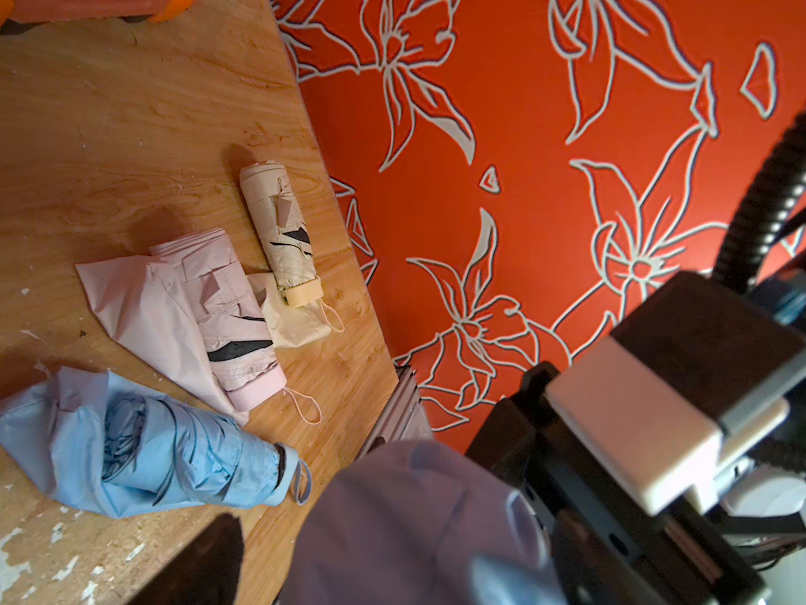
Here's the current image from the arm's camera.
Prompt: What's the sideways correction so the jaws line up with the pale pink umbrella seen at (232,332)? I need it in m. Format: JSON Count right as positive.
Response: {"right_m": -0.147}

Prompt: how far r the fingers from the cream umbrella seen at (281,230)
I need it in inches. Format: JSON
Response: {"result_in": 15.3}

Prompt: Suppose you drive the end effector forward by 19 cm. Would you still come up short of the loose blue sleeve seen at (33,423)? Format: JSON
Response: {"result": false}

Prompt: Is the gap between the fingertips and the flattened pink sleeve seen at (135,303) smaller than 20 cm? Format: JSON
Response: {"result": false}

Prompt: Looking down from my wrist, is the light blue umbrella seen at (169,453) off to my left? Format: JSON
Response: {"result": true}

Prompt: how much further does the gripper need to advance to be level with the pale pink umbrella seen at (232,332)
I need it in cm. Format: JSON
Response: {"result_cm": 23.1}

